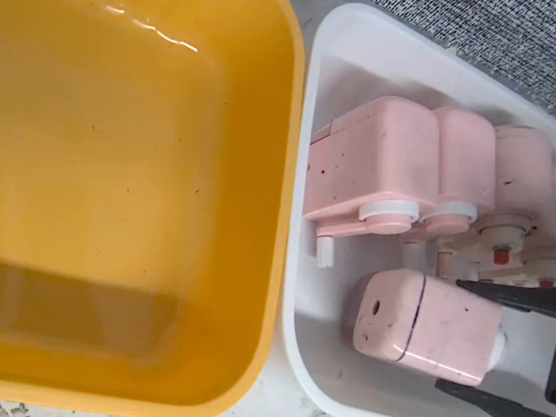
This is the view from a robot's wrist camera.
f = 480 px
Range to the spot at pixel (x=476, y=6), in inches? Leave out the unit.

21.1

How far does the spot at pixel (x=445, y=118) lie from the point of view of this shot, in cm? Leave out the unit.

36.6

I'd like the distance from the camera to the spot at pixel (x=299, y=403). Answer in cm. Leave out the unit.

34.1

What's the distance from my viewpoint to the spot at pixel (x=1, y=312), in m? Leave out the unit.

0.226

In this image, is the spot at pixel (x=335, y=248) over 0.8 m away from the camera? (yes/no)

no

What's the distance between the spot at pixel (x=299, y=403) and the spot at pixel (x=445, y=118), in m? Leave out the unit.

0.204

